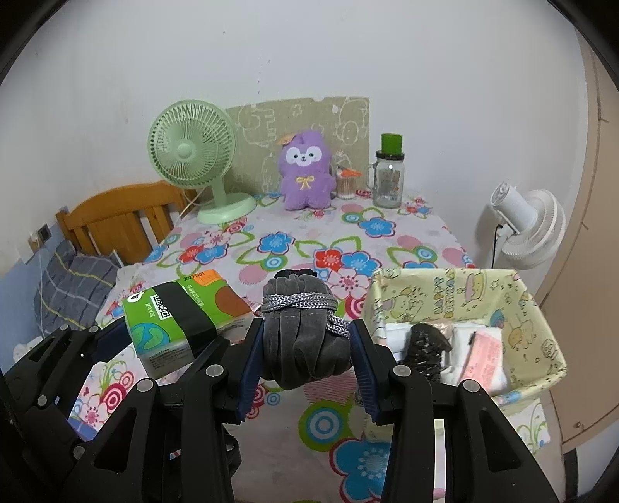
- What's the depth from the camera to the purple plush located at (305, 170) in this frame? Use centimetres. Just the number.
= 55.0
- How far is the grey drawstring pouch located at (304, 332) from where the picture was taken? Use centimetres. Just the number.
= 10.7
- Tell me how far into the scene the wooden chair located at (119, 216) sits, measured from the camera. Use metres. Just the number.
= 0.728
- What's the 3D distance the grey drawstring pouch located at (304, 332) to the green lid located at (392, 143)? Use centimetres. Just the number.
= 52.2
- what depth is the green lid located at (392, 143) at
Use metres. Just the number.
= 0.475
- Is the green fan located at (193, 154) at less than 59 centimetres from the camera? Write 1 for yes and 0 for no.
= 1
